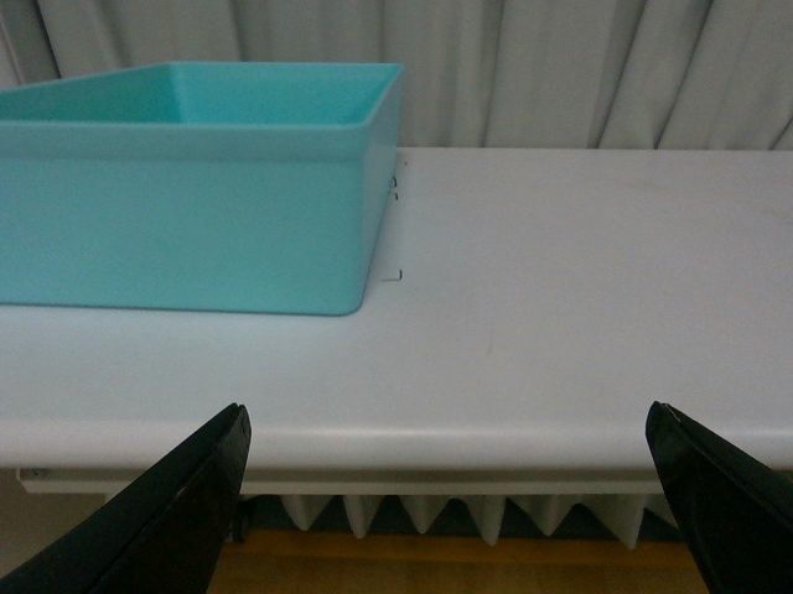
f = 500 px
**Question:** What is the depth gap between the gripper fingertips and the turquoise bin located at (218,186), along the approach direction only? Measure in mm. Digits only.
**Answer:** 185

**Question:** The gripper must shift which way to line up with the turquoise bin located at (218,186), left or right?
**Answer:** left

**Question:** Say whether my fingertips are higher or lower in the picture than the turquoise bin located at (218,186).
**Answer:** lower

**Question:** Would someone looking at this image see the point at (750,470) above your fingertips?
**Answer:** no

